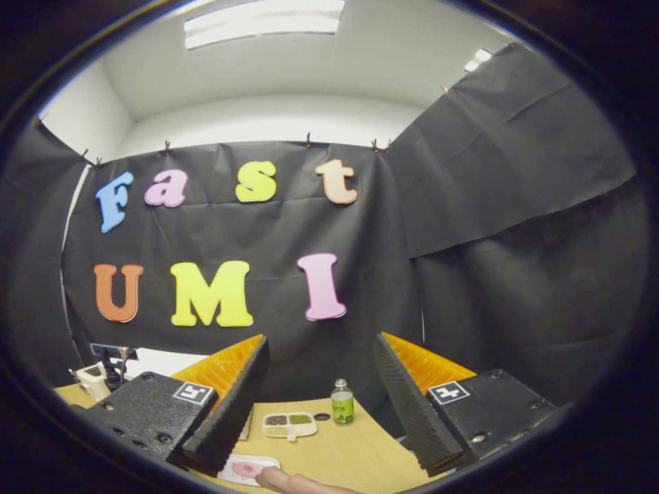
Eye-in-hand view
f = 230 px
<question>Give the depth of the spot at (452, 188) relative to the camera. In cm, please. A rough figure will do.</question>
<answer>75 centimetres</answer>
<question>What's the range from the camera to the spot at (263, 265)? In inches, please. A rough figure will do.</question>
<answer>36 inches</answer>
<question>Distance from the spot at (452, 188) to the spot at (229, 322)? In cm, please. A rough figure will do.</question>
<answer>110 centimetres</answer>
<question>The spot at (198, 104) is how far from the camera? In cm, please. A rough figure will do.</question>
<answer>126 centimetres</answer>
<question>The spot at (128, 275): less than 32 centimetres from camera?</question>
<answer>Nope</answer>
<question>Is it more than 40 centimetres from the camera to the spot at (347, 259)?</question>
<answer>Yep</answer>
